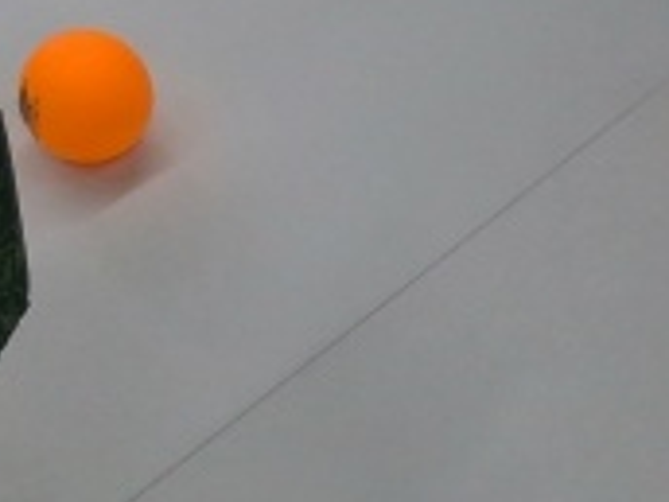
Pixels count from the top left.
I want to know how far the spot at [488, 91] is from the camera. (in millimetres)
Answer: 301
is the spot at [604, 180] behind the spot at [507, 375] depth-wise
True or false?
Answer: True.
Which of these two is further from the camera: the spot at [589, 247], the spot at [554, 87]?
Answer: spot at [554, 87]
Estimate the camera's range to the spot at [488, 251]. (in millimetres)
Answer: 256
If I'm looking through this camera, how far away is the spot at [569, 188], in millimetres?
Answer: 276
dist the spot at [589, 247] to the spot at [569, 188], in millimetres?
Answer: 24
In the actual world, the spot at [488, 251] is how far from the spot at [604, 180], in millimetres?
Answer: 53
